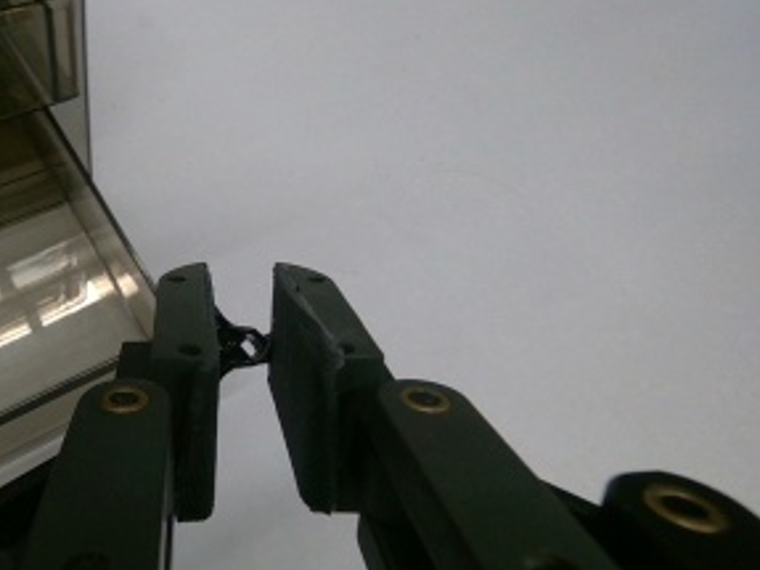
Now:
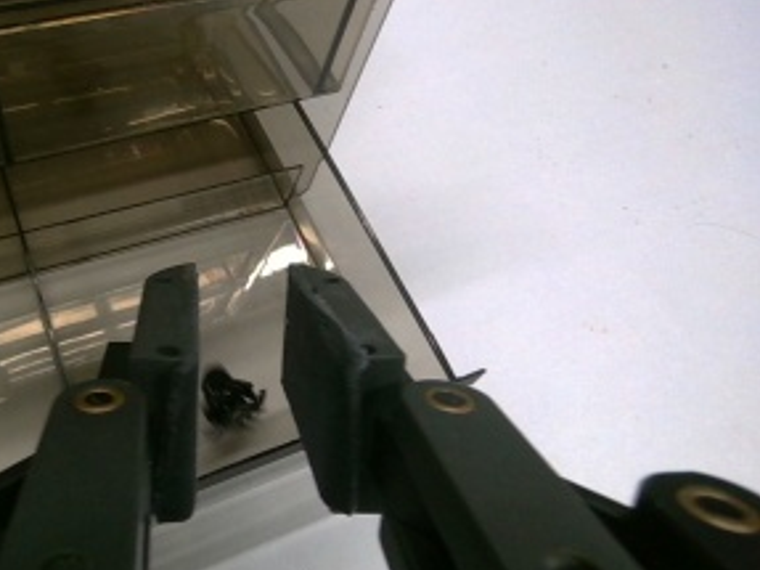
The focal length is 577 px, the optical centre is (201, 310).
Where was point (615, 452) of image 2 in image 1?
hidden
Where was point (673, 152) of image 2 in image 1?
[422, 111]
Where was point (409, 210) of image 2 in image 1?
[185, 189]
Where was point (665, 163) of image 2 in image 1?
[415, 121]
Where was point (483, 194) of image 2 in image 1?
[253, 167]
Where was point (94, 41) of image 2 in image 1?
out of view
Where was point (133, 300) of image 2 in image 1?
out of view
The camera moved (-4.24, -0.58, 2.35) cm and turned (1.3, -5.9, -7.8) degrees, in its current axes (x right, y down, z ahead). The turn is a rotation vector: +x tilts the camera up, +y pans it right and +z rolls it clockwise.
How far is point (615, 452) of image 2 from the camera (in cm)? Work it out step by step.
In image 1: hidden, so can't triangulate
Estimated depth ≈ 14.6 cm
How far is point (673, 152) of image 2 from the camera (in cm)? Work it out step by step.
In image 1: (422, 111)
Lens distortion: small
Without the rotation = (422, 111) rotated by (-1.3, 5.9, 7.8) degrees = (517, 153)
Disparity in x = 517 - 673 = -156 px
Pixels from centre = 517 - 201 = 316 px
Depth = (focal length × move right - pixels from centre × move ahead) / disparity = (577 × (-4.24) - 316 × 2.35) / (-156) = (-2446.48 - 742.6) / (-156) = -3189.08 / (-156) = 20.4 cm
